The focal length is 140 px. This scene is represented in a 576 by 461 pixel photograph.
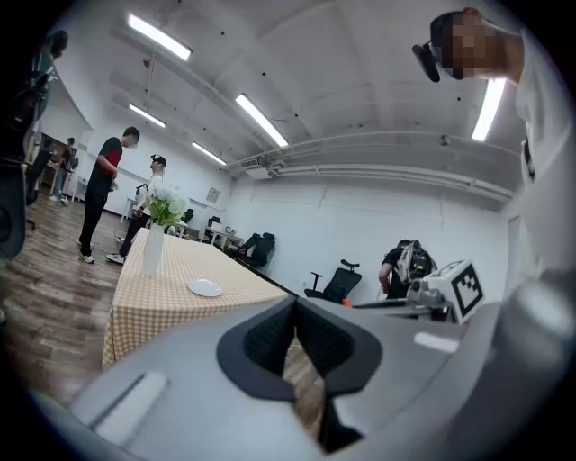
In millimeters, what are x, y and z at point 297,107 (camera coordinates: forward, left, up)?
(2146, -139, 2418)

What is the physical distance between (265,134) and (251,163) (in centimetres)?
98.0

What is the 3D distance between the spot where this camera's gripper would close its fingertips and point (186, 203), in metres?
0.52

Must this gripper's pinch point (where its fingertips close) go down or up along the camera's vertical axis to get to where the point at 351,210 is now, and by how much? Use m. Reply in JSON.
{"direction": "up", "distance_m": 0.455}

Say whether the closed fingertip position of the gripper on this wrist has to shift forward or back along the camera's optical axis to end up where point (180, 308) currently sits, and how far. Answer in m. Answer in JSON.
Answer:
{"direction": "forward", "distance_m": 0.214}

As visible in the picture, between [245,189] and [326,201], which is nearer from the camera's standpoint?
[326,201]

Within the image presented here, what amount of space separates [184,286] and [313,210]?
292.7cm

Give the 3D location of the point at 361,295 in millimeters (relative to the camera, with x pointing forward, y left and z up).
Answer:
(2079, -1241, -1162)

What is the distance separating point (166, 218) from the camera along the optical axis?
39.8 cm

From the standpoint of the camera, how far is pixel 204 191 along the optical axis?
4619mm

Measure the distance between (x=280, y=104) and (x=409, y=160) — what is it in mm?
3039

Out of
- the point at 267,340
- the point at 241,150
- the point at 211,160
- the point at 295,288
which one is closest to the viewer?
the point at 267,340

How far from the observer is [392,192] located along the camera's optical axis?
7.520 feet

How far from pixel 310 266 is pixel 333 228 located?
36.00 inches

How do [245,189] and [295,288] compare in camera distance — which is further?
[245,189]

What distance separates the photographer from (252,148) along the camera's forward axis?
361.3 centimetres

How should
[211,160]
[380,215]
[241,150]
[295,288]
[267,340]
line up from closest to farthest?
[267,340], [380,215], [295,288], [241,150], [211,160]

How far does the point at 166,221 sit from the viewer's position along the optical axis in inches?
15.90

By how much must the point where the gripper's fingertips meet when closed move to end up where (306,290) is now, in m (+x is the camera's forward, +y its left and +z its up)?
(1.861, -0.238, -0.883)

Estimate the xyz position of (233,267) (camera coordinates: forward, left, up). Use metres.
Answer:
(0.953, 0.426, -0.288)

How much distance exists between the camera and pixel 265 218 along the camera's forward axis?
384.4cm

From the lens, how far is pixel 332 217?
2821 millimetres

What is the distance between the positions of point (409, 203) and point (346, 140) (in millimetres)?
1875

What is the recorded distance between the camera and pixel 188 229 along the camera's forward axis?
4273 millimetres

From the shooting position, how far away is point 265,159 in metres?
3.59

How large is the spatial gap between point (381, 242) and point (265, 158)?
354.2cm

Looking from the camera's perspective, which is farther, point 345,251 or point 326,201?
point 326,201
